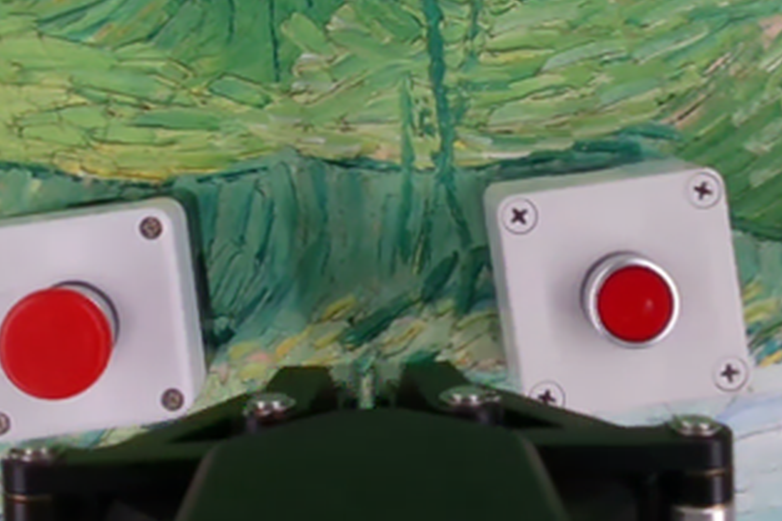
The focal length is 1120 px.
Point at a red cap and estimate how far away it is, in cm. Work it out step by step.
Location: (58, 332)
Edges: (56, 287), (56, 400)
Apparent size = 400 − 287 = 113 px
Actual size ≈ 3.4 cm
Depth = focal length × actual size / apparent size = 1120 × 3.4 / 113 = 33.7 cm
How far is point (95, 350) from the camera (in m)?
0.349
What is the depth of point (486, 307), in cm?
44.5
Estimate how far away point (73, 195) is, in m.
0.443
